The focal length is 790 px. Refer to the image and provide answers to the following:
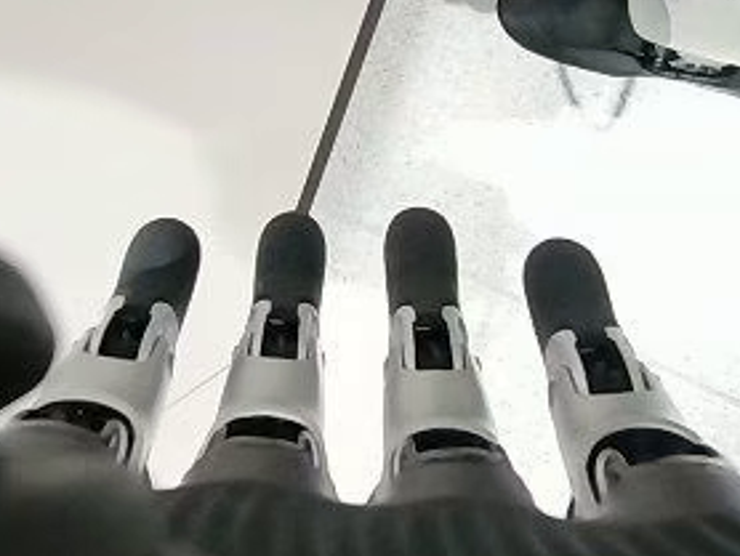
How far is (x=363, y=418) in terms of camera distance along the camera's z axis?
618 mm

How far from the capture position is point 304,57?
1.432ft

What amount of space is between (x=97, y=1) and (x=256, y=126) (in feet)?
0.534

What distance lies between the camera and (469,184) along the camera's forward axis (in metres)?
0.555

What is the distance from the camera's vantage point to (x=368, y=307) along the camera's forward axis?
0.595m

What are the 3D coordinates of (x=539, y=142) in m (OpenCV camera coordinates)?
(0.111, -0.091, 0.539)

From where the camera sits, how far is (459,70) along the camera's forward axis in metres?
0.540

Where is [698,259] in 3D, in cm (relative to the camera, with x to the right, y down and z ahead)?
(20.8, -1.3, 53.0)

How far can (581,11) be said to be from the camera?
1.609 feet

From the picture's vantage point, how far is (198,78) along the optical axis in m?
0.346

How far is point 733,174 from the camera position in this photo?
20.26 inches

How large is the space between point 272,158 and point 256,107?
0.050m

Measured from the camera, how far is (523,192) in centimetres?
54.8

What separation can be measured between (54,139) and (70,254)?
0.059m

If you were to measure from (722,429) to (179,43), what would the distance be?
43.1cm

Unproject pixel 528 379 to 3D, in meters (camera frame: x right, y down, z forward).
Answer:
(0.111, 0.071, 0.578)

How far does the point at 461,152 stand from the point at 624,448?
47.5 centimetres
